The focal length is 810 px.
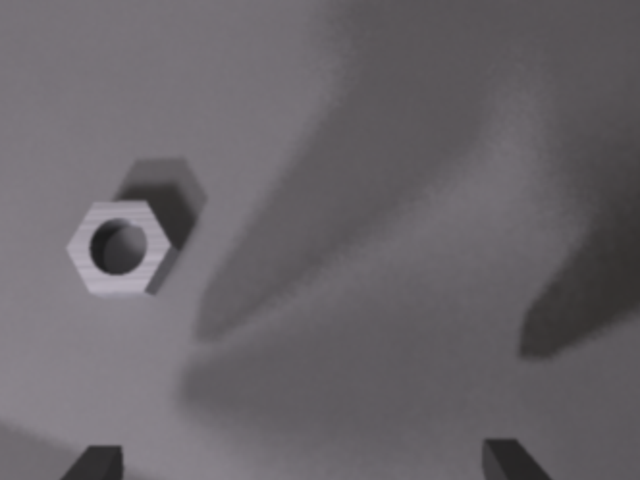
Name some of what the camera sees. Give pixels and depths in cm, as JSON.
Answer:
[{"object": "nut", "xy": [97, 241], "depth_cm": 14.6}, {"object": "tray", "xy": [347, 164], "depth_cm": 15.2}]

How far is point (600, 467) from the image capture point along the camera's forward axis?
140mm

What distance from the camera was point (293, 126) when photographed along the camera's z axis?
6.04 inches

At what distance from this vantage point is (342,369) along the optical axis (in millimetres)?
145

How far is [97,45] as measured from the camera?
158mm

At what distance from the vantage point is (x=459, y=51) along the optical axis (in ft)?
0.507

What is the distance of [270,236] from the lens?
15.0cm

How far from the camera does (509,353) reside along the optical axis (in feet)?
0.473

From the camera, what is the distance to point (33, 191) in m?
0.153
